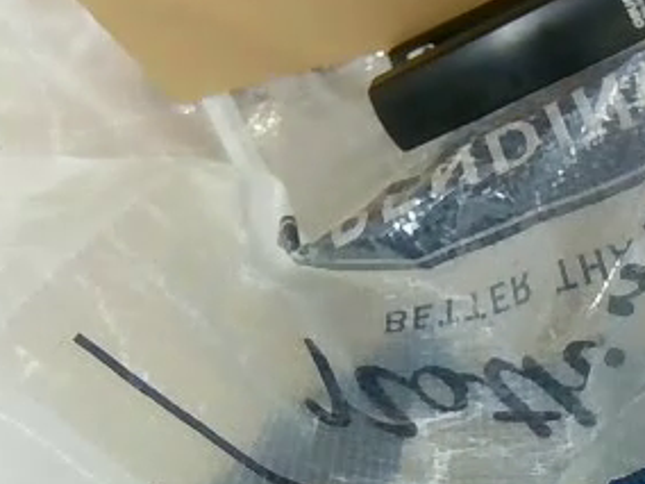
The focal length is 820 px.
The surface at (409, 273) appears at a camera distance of 21 centimetres.
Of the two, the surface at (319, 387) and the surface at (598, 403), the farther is the surface at (319, 387).
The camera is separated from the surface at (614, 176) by 19 centimetres.
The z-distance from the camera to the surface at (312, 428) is 18 centimetres.
